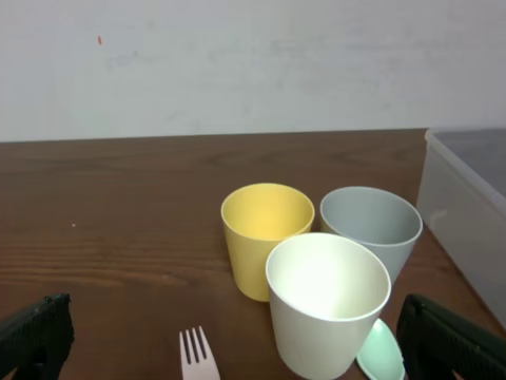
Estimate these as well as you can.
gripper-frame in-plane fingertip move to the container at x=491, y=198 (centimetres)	right by 19.8, down by 4.5
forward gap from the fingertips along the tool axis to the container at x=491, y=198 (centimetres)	15.5
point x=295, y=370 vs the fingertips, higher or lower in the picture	lower
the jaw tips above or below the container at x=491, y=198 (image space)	below
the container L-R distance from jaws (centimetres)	right by 19.8
